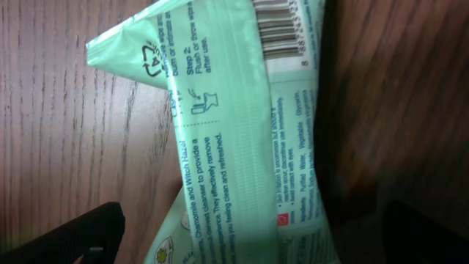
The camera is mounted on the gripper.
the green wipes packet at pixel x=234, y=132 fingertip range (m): 0.046
